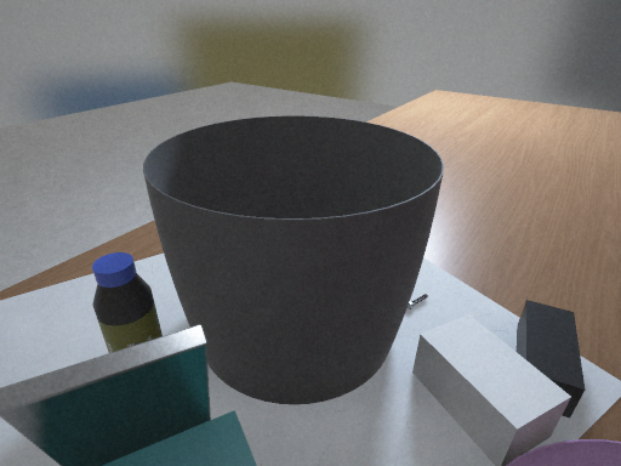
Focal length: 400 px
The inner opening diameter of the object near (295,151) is 9.2 inches.
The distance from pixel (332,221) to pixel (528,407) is 7.8 inches.
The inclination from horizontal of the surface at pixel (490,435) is 90°.
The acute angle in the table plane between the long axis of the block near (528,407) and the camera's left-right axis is 63°.
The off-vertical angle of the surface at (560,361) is 90°.
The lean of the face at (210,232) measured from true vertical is 1°.
